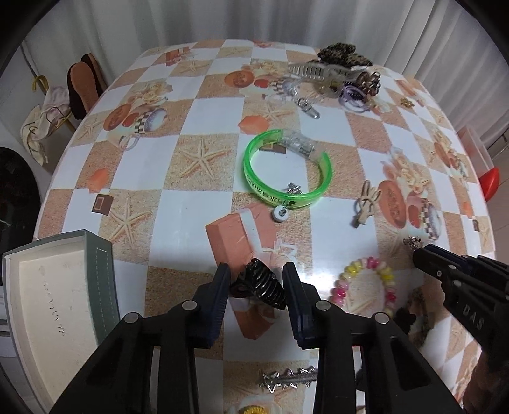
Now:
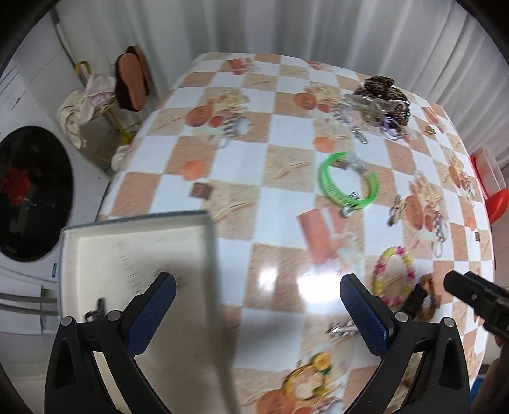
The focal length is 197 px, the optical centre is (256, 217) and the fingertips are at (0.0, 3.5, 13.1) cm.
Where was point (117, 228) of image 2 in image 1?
[35, 252]
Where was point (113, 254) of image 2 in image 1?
[38, 279]
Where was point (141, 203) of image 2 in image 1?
[56, 223]
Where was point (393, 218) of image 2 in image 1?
[360, 216]
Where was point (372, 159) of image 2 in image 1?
[325, 136]
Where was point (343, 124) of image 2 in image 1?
[286, 98]
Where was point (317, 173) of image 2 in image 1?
[238, 163]
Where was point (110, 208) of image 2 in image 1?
[37, 231]
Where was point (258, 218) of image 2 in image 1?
[156, 233]
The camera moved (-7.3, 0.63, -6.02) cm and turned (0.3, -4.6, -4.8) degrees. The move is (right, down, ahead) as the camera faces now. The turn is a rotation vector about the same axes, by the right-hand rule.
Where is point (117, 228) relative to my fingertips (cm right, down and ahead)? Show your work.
Same point in image 1: (35, 252)
Lens distortion: too large to triangulate
Depth by eye ≈ 18.1 cm
Right of the camera ≈ -15.7 cm
Down from the camera ≈ 1.2 cm
Offset = (right, down, depth) − fingertips = (-15.7, 1.2, 18.1) − (0.0, 3.5, 13.1) = (-15.7, -2.3, 5.0) cm
Between the fingers? no
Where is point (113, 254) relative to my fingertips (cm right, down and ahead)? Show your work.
Same point in image 1: (38, 279)
Lens distortion: too large to triangulate
Depth by eye ≈ 18.4 cm
Right of the camera ≈ -17.0 cm
Down from the camera ≈ 4.4 cm
Offset = (right, down, depth) − fingertips = (-17.0, 4.4, 18.4) − (0.0, 3.5, 13.1) = (-17.0, 0.9, 5.3) cm
Between the fingers? no
